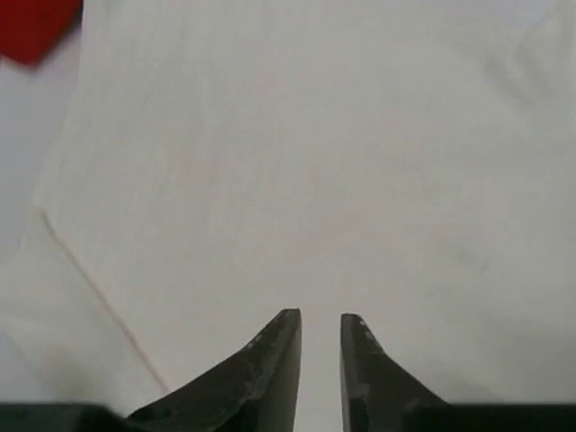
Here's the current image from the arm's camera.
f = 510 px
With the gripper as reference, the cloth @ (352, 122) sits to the right.
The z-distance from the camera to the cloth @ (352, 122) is 300 mm.
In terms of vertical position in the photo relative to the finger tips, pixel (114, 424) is further down.
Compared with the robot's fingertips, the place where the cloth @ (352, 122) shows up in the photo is higher.
